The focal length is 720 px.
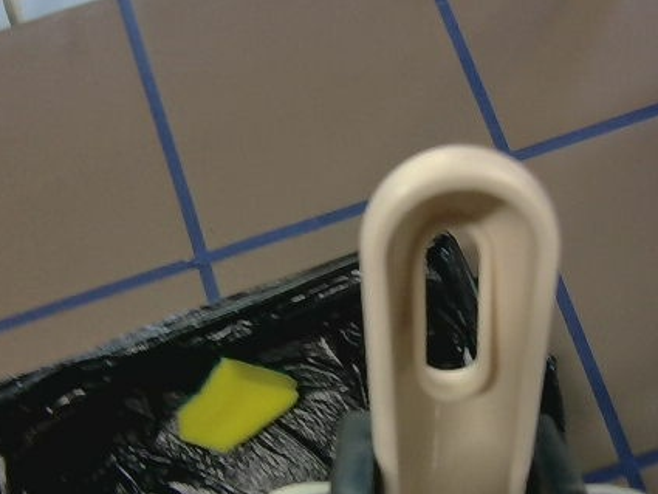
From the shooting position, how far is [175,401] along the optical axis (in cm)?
47.1

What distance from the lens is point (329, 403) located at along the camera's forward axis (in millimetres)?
466

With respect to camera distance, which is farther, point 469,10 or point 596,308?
point 469,10

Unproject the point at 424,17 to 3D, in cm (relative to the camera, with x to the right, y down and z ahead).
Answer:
(8.0, -18.9, 59.9)

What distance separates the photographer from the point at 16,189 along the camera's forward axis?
1.913 ft

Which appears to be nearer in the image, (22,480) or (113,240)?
(22,480)

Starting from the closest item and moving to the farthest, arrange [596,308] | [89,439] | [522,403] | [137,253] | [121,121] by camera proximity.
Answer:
[522,403]
[89,439]
[596,308]
[137,253]
[121,121]

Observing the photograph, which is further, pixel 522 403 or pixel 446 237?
pixel 446 237

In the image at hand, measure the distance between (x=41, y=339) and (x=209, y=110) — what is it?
0.712 feet

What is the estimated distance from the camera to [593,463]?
0.458 m

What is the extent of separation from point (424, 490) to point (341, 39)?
20.25 inches

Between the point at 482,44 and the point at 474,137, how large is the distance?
0.275 feet

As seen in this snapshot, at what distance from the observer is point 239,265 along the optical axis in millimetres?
542

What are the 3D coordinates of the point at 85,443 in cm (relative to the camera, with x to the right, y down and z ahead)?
(-15.4, 12.5, 46.3)

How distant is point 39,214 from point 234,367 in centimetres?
21.8

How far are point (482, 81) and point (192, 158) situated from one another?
0.774ft

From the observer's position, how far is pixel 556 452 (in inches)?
5.02

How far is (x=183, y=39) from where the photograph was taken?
61.5 centimetres

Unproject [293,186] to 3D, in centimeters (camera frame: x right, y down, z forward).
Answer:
(-2.7, -4.6, 56.2)

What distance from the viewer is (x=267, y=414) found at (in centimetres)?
46.7

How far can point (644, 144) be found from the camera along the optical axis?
53.2 centimetres

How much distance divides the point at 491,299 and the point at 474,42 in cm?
50.5

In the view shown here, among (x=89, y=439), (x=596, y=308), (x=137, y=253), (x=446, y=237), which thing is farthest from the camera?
(x=137, y=253)
